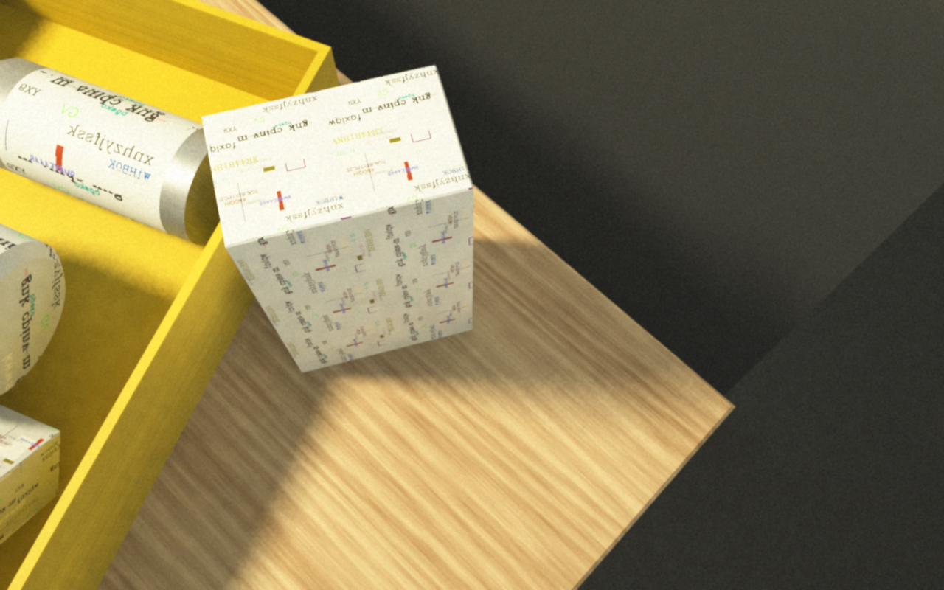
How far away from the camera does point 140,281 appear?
49.7cm

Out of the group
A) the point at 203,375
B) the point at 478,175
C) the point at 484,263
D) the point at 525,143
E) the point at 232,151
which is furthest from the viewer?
the point at 478,175

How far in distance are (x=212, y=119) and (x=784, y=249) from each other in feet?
1.953

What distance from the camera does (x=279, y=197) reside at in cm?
33.6

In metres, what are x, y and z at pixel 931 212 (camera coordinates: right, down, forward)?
(0.690, -0.124, 1.311)

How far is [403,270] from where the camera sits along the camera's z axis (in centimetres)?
39.0

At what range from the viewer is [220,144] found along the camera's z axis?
13.55 inches

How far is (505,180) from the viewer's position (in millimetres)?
1147

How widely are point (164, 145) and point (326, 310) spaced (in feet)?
0.443

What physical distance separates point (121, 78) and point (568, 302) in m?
0.313

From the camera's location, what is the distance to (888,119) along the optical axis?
600mm

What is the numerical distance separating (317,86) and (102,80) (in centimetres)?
16.7

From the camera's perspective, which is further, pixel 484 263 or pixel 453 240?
pixel 484 263

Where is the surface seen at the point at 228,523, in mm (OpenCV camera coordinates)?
(-125, 118, 450)

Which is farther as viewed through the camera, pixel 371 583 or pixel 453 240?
pixel 371 583

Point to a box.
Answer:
(349, 215)

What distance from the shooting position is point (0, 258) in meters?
0.397

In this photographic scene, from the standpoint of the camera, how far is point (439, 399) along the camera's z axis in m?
0.475
